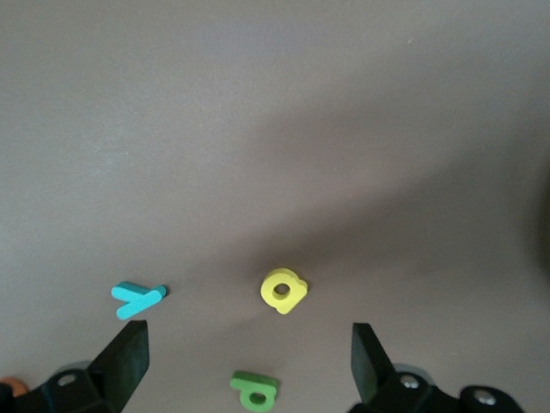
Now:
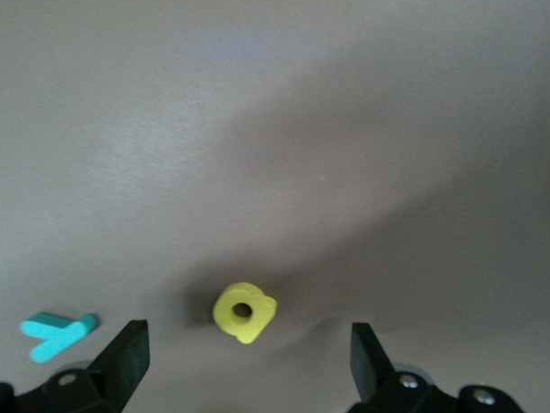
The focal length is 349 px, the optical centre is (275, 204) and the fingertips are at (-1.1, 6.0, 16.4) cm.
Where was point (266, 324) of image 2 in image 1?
[299, 300]
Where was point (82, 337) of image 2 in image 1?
[156, 302]
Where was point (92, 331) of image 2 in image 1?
[164, 298]
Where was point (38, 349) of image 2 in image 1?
[122, 309]
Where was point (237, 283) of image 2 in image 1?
[278, 268]
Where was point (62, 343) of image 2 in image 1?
[142, 305]
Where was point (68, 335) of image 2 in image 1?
[146, 300]
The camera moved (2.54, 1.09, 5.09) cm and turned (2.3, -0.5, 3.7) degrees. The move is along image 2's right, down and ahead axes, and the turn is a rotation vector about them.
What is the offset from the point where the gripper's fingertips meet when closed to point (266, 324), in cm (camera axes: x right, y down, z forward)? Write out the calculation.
Match in image 1: (299, 300)
Lens distortion: small
Without the rotation = (299, 300) rotated by (-2.3, 0.5, -3.7) degrees = (309, 313)
Disparity in x = 309 - 266 = 43 px
Pixels from centre = 309 - 275 = 34 px
Depth = (focal length * move right - pixels from centre * move ahead) / disparity = (349 * 2.54 - 34 * 5.09) / 43 = (886.46 - 173.06) / 43 = 713.4 / 43 = 16.6 cm
Right of the camera = (x - centre x) * depth / focal length = (266 - 275) * 16.6 / 349 = -0.4 cm
Down from the camera = (y - centre y) * depth / focal length = (324 - 204) * 16.6 / 349 = 5.7 cm
Offset = (right, down, depth) - fingertips = (-0.4, 5.7, 16.6) - (-1.1, 6.0, 16.4) = (0.7, -0.3, 0.2) cm
Between the fingers? yes
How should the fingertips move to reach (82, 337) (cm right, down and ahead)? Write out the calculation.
Match in image 1: (156, 302)
Lens distortion: small
Without the rotation = (156, 302) rotated by (-2.3, 0.5, -3.7) degrees = (165, 324)
Disparity in x = 165 - 82 = 83 px
Pixels from centre = 165 - 275 = -110 px
Depth = (focal length * move right - pixels from centre * move ahead) / disparity = (349 * 2.54 - (-110) * 5.09) / 83 = (886.46 - (-559.9)) / 83 = 1446.36 / 83 = 17.4 cm
Right of the camera ≈ -9.8 cm
Down from the camera ≈ 6.8 cm
Offset = (right, down, depth) - fingertips = (-9.8, 6.8, 17.4) - (-1.1, 6.0, 16.4) = (-8.7, 0.8, 1.0) cm
Between the fingers? no
